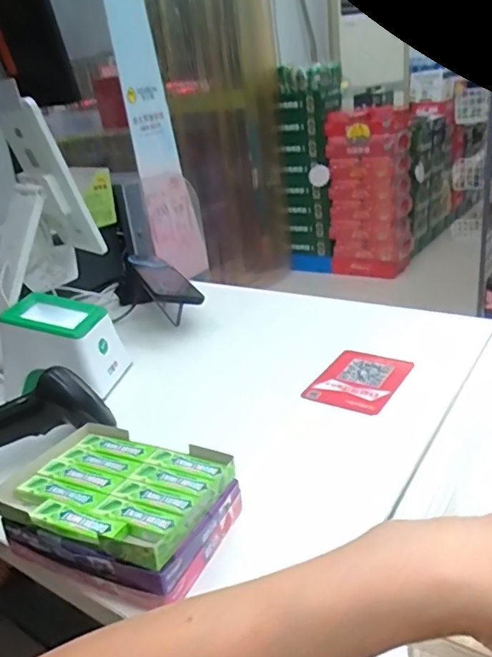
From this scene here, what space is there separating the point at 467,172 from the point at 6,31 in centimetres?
181.0

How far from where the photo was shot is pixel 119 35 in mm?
1003

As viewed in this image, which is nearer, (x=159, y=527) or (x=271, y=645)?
(x=271, y=645)

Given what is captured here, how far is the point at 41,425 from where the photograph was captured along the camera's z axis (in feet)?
1.99

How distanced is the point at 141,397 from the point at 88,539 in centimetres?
37.5

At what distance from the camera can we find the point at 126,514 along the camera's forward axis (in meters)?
0.43

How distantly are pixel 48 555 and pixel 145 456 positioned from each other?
0.11m

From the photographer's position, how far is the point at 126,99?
3.466 feet

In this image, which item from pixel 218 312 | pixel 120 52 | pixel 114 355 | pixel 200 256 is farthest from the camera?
pixel 200 256

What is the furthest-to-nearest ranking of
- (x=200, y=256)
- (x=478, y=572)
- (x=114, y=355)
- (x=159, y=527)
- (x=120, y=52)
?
(x=200, y=256)
(x=120, y=52)
(x=114, y=355)
(x=159, y=527)
(x=478, y=572)

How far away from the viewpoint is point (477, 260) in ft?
7.72

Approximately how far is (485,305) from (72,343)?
2.06 metres

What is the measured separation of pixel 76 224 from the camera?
32.33 inches

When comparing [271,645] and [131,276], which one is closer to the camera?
[271,645]

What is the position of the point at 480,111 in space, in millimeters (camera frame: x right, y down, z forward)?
(916, -847, 2174)

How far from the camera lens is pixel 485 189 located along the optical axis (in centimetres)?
227.7

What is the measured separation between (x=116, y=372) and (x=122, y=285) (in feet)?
0.99

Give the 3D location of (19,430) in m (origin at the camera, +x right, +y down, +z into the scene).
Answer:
(-0.242, 0.109, 0.596)

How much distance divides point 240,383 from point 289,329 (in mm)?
122

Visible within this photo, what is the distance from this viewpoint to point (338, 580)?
0.21 meters

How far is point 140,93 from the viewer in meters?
1.07

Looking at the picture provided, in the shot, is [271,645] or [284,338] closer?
[271,645]

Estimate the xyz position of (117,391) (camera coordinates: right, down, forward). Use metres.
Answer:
(-0.168, 0.082, 0.729)
